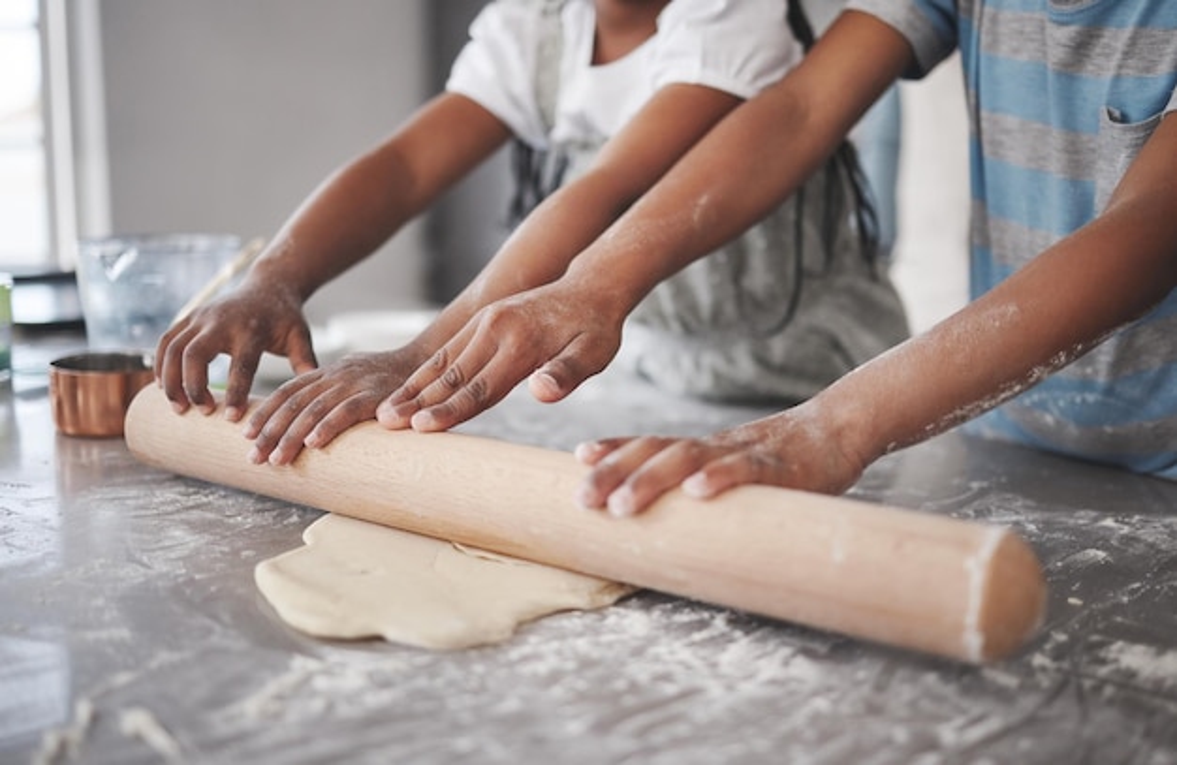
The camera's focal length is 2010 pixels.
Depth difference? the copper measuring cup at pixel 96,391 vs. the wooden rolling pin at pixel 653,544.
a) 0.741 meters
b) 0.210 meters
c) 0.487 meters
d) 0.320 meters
d

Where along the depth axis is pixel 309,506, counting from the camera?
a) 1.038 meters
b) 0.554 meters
a

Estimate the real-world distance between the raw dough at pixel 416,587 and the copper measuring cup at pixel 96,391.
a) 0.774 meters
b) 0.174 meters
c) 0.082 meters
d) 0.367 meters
d

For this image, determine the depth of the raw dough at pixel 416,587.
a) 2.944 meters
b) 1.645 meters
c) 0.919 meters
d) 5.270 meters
c

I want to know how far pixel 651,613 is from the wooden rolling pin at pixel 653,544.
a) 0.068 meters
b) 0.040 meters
b

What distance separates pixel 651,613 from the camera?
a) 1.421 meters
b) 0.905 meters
b

